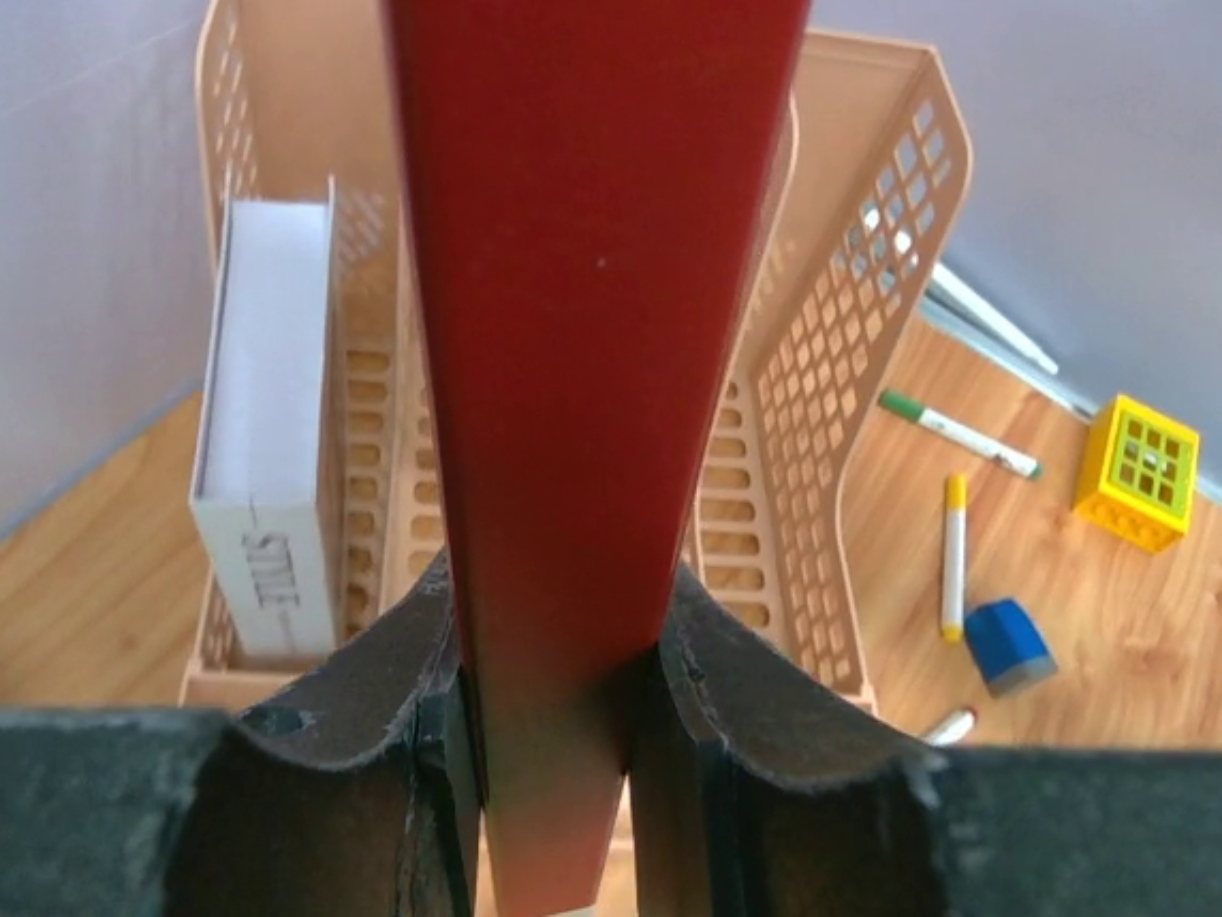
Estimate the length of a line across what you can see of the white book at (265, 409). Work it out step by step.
True size ≈ 20.6 cm
Edges: (265, 201), (265, 659)
Size in pixels = 659 − 201 = 458 px
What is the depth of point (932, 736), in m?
0.537
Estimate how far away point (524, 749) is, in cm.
6.6
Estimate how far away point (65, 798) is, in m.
0.033
